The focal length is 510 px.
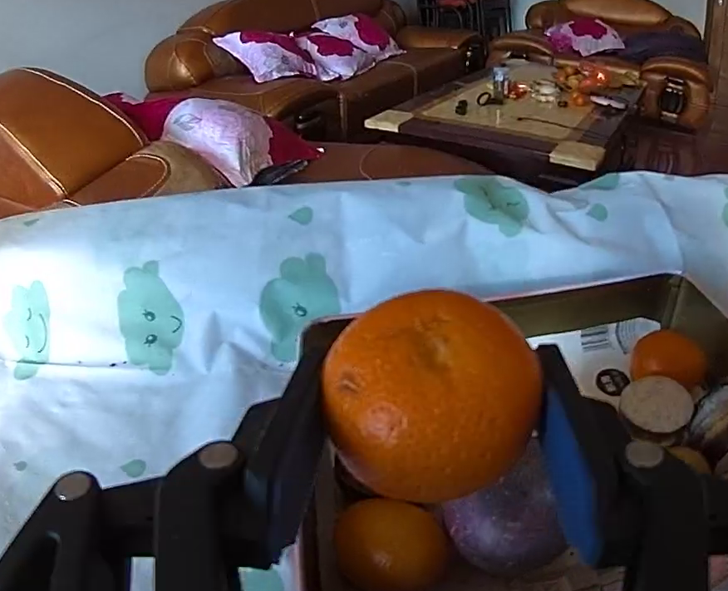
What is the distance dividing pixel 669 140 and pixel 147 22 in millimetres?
3167

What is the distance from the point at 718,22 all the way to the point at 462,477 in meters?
4.491

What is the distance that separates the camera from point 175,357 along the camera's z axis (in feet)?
0.895

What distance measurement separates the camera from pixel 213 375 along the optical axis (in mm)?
265

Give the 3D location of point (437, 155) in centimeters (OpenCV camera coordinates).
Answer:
(22.1, -42.6, 149.3)

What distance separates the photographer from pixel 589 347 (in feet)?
0.833

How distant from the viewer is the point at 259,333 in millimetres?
277

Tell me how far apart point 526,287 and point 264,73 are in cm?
215.0

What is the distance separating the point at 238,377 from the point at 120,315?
8.7cm

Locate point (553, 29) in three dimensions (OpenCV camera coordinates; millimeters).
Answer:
(1310, -1859, 3038)

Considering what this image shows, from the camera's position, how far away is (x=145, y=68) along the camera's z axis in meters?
2.274

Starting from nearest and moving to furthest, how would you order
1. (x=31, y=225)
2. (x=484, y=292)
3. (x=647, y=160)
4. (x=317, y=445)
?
(x=317, y=445) < (x=484, y=292) < (x=31, y=225) < (x=647, y=160)

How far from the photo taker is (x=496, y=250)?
0.874ft

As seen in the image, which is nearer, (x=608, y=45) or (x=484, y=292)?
(x=484, y=292)

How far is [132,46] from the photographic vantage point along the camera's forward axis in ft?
7.153

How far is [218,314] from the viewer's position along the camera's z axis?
0.277 meters

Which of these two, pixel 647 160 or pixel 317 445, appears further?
pixel 647 160
